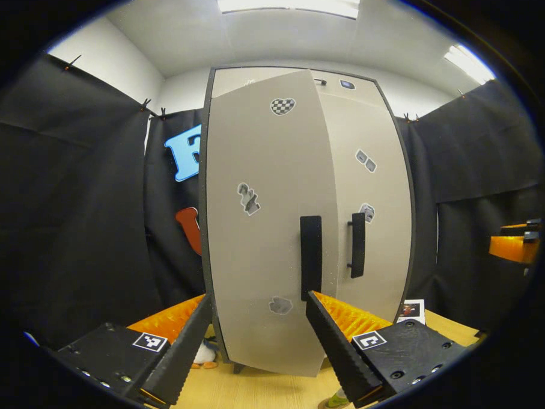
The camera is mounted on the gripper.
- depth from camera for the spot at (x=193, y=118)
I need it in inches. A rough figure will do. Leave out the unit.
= 37
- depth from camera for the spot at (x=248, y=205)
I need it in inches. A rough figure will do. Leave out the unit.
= 14
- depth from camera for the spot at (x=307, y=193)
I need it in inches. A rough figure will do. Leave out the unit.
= 12
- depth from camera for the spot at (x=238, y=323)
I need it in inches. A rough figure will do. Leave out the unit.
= 14
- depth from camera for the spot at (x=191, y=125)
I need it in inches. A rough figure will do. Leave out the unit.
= 37
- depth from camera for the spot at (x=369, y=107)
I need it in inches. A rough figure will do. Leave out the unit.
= 16
